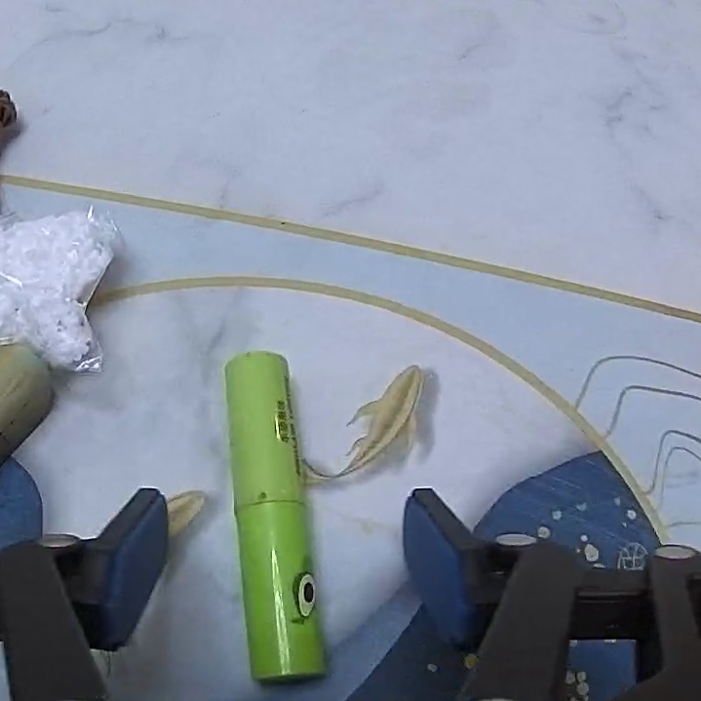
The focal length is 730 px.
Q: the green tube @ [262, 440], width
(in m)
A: 0.016 meters
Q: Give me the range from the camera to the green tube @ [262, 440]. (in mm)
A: 173 millimeters
